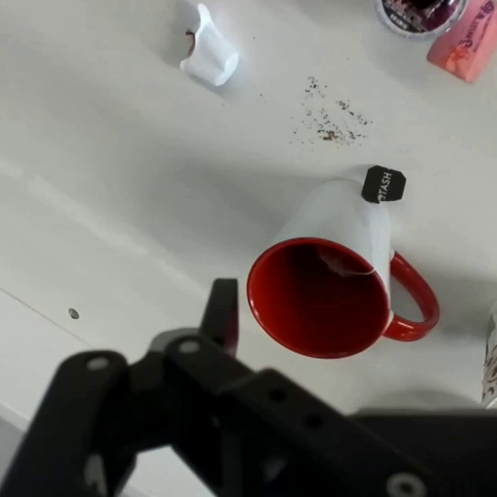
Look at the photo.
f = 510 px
<question>Which would survive longer if the image were gradually cropped from the left: the dark STASH tag near (383, 183) or the mug?</question>
<answer>the dark STASH tag</answer>
<question>Would light from a torch held at the mug have to travel right or left across the picture to reach the dark STASH tag near (383, 183)?</question>
<answer>right</answer>
